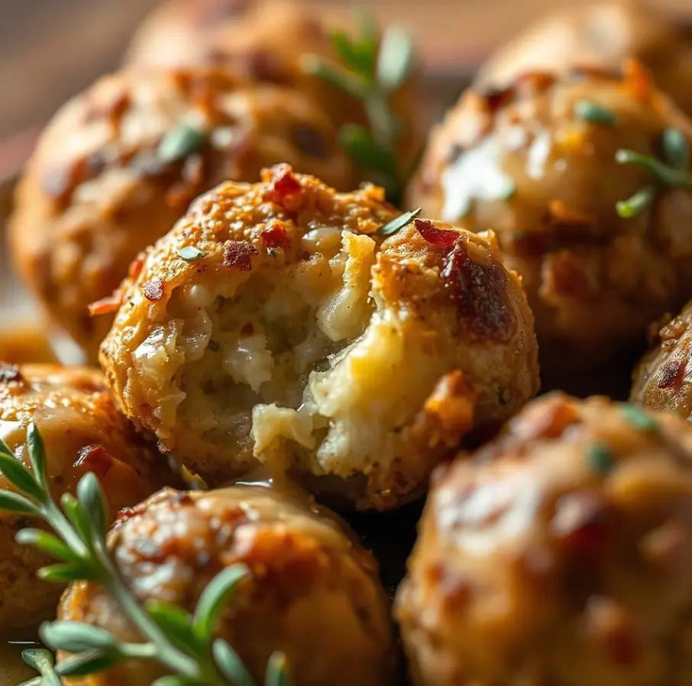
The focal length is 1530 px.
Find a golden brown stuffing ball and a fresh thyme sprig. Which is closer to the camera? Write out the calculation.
Golden brown stuffing ball: pixel (318, 339), depth ≈ 14.1 cm
Fresh thyme sprig: pixel (373, 91), depth ≈ 19.5 cm
Compare the depths: 14.1 < 19.5
Answer: golden brown stuffing ball
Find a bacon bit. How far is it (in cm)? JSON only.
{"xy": [477, 292], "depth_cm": 13.6}
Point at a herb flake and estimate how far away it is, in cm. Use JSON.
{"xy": [180, 143], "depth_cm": 17.7}
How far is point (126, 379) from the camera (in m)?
0.140
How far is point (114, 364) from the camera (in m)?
0.141
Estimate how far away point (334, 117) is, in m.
0.195
